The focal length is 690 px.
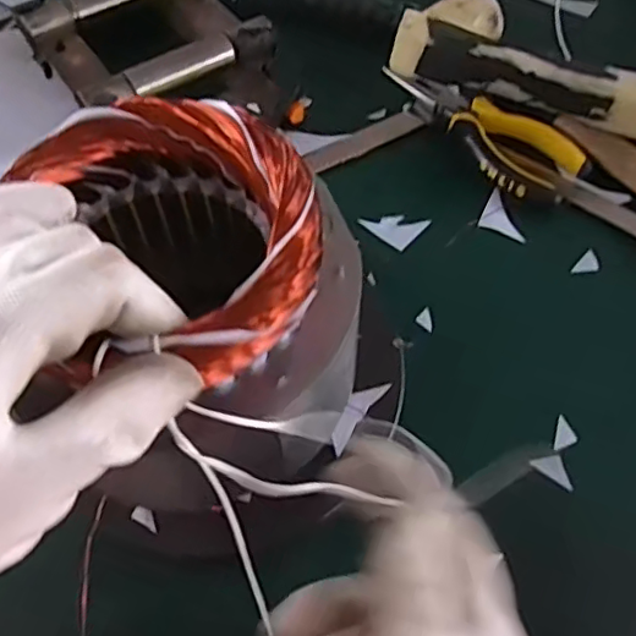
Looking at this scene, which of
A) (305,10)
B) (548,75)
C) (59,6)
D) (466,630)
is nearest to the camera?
(466,630)

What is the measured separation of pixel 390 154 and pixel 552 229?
0.121 m

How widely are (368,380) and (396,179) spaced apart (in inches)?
6.48

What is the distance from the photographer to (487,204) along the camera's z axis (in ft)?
1.461

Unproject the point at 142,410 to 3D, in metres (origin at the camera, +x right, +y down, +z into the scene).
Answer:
(-0.053, 0.028, 0.207)

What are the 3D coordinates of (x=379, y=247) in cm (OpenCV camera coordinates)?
(3.9, -4.4, 43.3)

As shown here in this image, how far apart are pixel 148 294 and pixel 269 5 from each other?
42.1 centimetres

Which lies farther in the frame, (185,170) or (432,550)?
(185,170)

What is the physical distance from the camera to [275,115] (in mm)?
466

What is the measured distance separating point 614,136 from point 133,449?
1.277ft

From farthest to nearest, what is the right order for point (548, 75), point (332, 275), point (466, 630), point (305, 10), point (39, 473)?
point (305, 10), point (548, 75), point (332, 275), point (466, 630), point (39, 473)

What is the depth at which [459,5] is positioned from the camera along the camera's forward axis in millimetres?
499

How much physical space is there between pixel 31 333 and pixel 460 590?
15.9cm

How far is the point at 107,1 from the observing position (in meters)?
0.498

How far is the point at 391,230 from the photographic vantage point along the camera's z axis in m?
0.441

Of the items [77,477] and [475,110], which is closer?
[77,477]

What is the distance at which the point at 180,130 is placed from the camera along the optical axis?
0.918 ft

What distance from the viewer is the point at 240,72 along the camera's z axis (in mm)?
479

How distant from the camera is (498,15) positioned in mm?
507

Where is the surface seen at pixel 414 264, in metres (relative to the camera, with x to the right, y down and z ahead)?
(0.059, -0.033, 0.424)

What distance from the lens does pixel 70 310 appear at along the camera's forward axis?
0.198 metres

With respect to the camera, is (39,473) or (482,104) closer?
(39,473)

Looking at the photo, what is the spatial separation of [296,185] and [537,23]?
38.5 cm
